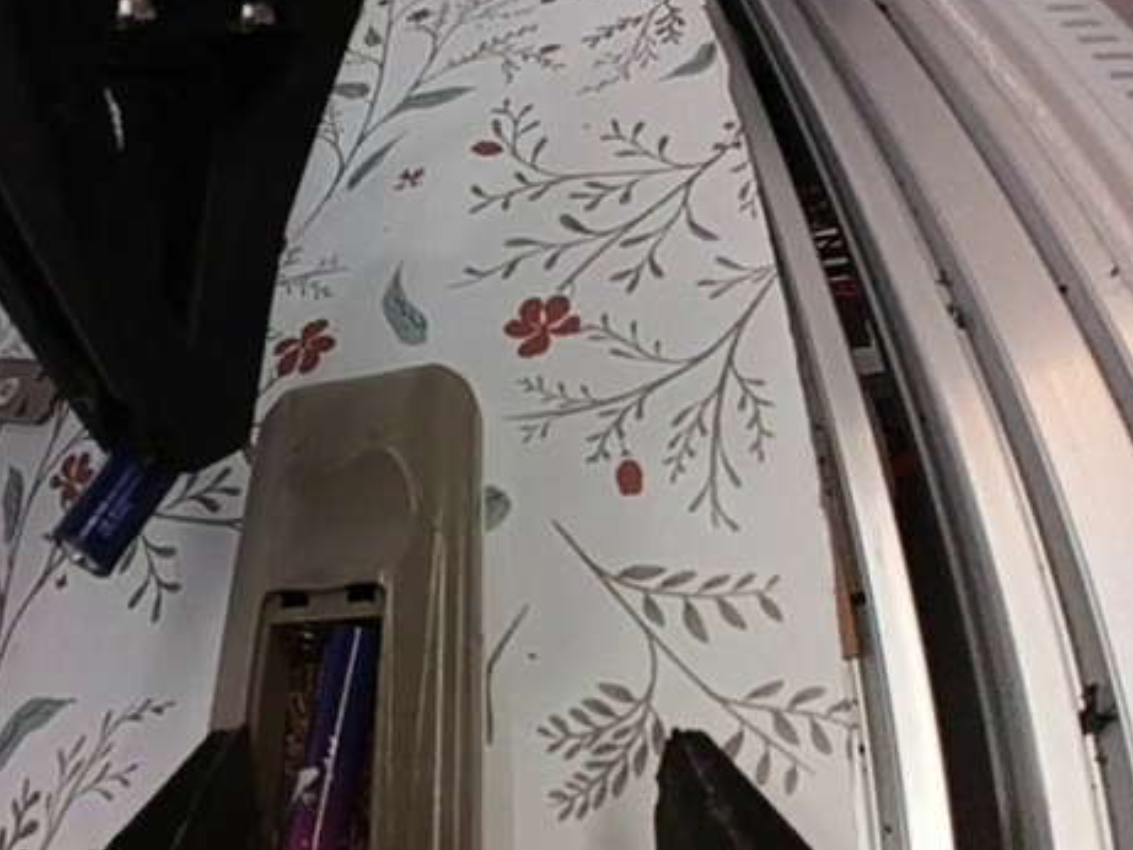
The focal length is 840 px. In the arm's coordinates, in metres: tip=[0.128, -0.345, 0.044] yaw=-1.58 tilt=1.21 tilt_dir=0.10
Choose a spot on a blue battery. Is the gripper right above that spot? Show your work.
Blue battery: pixel (126, 492)
Where the gripper would land: (528, 826)
Offset right in the picture ≈ -0.041 m
Offset up in the picture ≈ 0.034 m
Picture right, in the arm's axes = (cos(yaw), sin(yaw)) = (cos(-1.58), sin(-1.58)) = (-0.009, -1.000)
Picture up, in the arm's axes = (-sin(yaw), cos(yaw)) = (1.000, -0.009)
Move = offset right × picture right + offset up × picture up = -0.041 × (-0.009, -1.000) + 0.034 × (1.000, -0.009) = (0.034, 0.041) m
Target = tip + move = (0.128, -0.345) + (0.034, 0.041) = (0.162, -0.304) m
Distance to move = √(0.034² + 0.041²) = 0.053 m
Lined up (within 0.02 m)? 0.053 ≥ 0.02, so no
